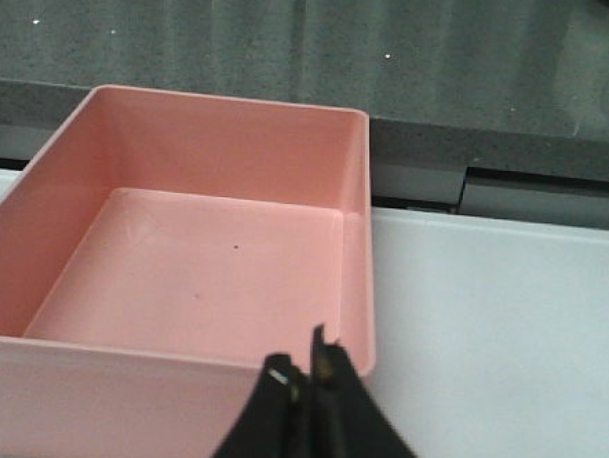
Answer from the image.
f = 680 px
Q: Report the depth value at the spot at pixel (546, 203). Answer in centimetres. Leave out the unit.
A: 64.4
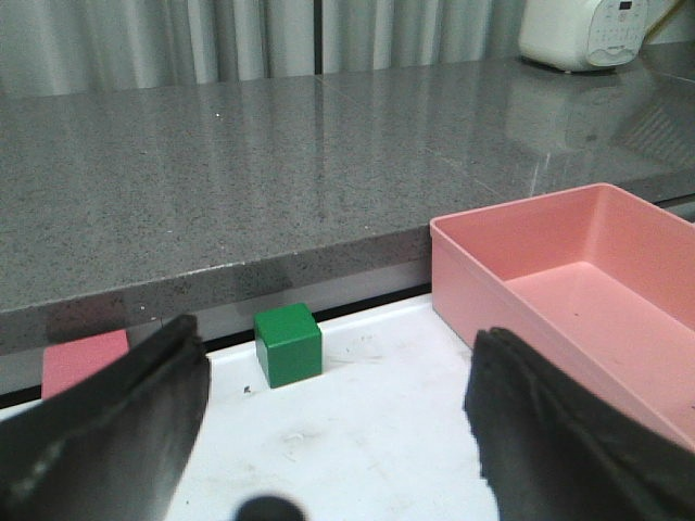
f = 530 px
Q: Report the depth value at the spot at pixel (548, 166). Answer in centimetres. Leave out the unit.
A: 66.7
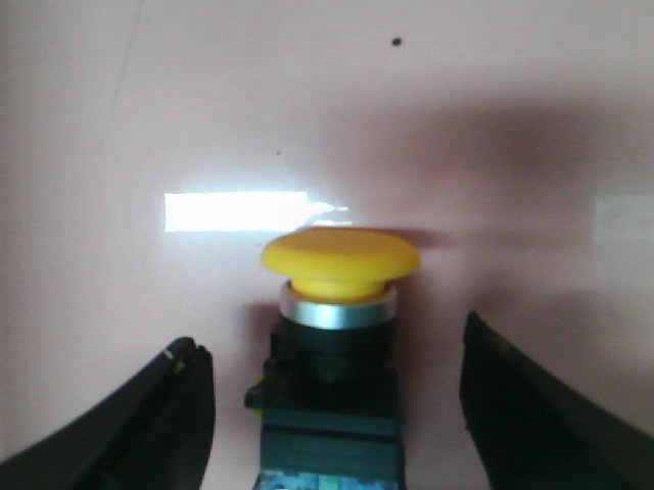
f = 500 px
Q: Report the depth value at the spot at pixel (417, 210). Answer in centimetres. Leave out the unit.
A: 14.5
